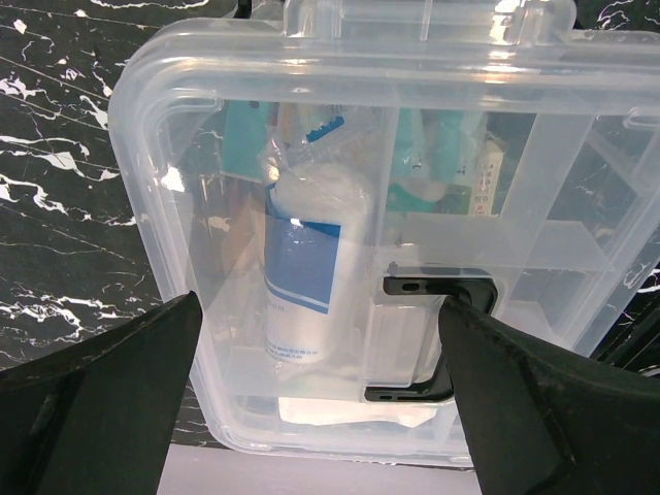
So how far away from us is point 307,248 in this picture? -> about 0.129 meters
Seen from the camera, which is farther off, point 592,91 or point 117,292? -> point 117,292
Are the camera and point 137,185 separated by more than 0.074 meters? -> yes
Does the camera see point 45,368 from a shorter distance than point 299,409? -> yes
Depth of point 192,464 from the viewer? -> about 0.541 meters
I want to know how far point 299,409 is from point 192,464. -> about 0.414 meters
